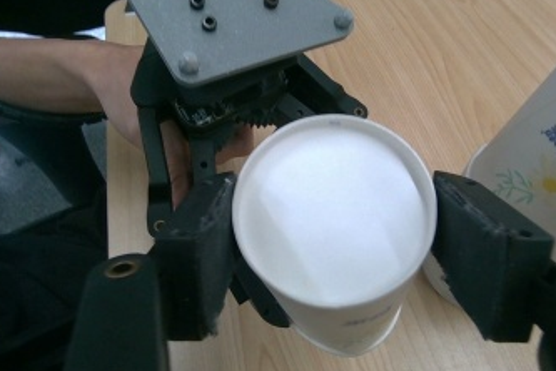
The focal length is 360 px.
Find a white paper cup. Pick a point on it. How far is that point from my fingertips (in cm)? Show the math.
Where the fingertips would meet: pixel (329, 204), depth: about 11.2 cm
White paper cup: pixel (334, 209), depth: about 9.1 cm
Forward = object depth - fingertip depth = 9.1 - 11.2 = -2.1 cm
Right of the fingertips: about -0.1 cm
Down from the fingertips: about 0.0 cm
Straight-line distance = sqrt(forward^2 + right^2 + down^2) = sqrt((-2.1)^2 + (-0.1)^2 + 0.0^2) = 2.1 cm
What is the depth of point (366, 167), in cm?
9.6
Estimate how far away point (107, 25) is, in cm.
42.9
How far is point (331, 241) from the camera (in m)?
0.087
